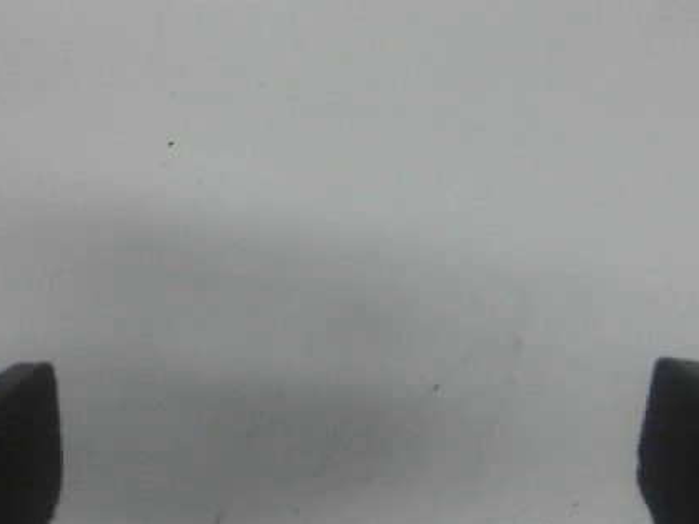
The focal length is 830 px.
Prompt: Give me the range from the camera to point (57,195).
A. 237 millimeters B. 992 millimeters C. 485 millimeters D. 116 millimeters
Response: A

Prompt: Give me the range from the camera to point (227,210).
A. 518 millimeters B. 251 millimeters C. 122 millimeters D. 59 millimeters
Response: B

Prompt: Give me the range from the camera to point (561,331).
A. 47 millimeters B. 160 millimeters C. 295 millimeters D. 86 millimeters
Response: C

